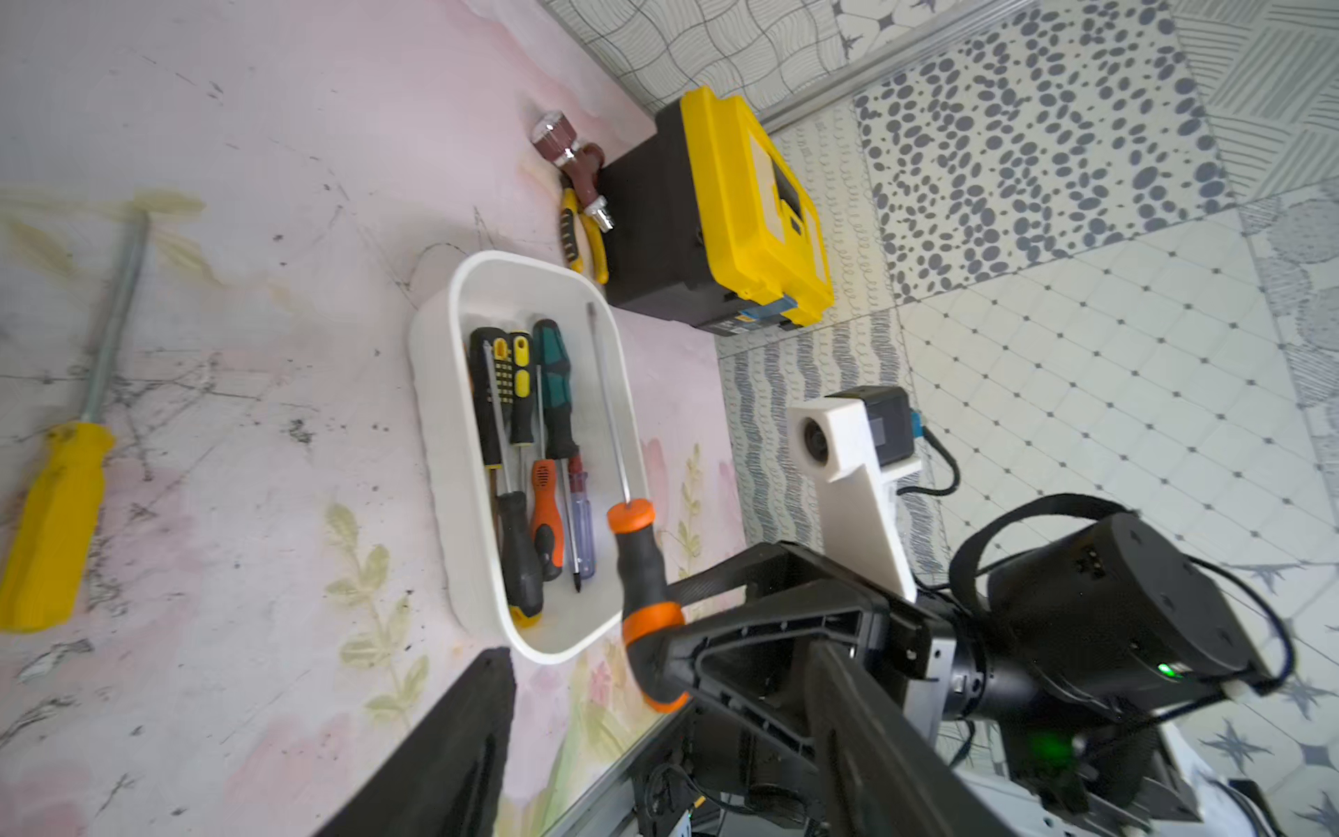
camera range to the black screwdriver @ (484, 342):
32.4 centimeters.
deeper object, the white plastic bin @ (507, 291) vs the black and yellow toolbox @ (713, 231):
The black and yellow toolbox.
